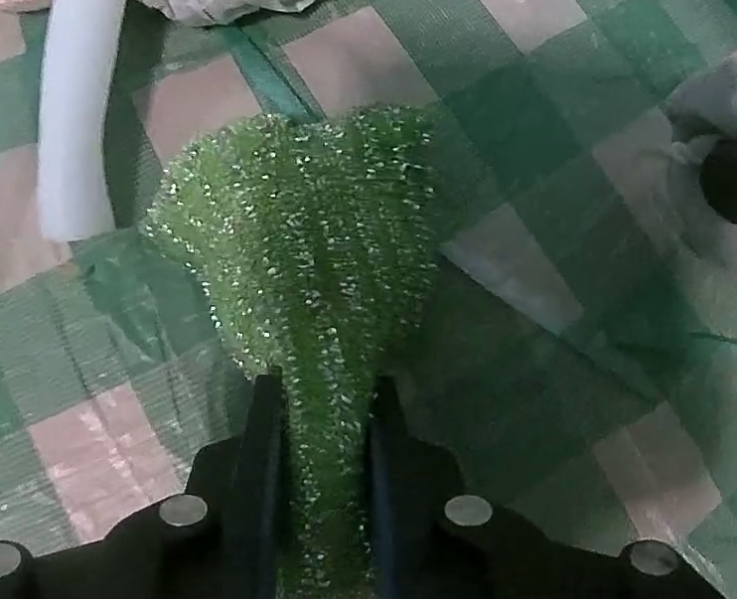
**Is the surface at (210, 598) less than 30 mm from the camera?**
no

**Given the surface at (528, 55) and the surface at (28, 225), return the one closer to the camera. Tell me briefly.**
That's the surface at (28, 225).

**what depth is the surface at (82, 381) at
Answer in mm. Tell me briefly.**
Approximately 134 mm.

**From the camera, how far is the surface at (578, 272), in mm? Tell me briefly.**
Somewhere near 151 mm.

